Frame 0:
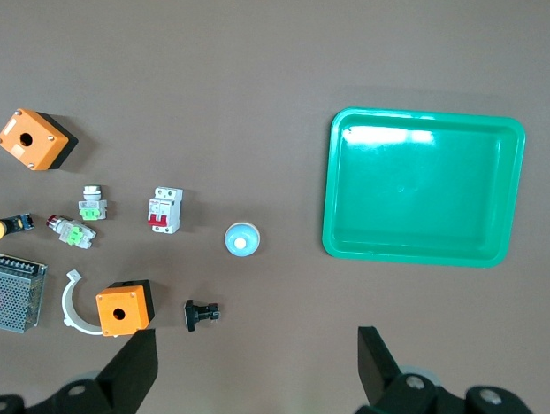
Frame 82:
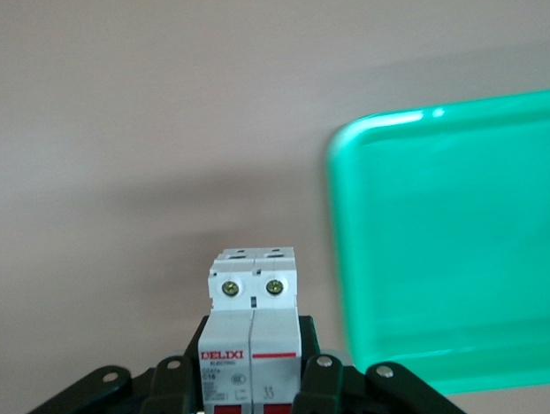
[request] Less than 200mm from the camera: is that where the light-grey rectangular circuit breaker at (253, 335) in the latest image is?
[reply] Yes
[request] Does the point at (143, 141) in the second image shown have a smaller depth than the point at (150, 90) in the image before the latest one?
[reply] Yes
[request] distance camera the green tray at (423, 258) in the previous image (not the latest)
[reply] 610mm
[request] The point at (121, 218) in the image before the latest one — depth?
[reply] 646mm
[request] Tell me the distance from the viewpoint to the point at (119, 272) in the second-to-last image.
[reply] 661mm
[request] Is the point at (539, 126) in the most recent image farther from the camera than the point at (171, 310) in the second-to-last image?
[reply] No
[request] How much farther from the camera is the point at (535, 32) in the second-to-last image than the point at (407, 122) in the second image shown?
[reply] 296mm
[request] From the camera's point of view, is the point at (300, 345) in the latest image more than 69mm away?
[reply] Yes
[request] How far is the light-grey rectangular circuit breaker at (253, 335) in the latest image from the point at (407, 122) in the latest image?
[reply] 230mm
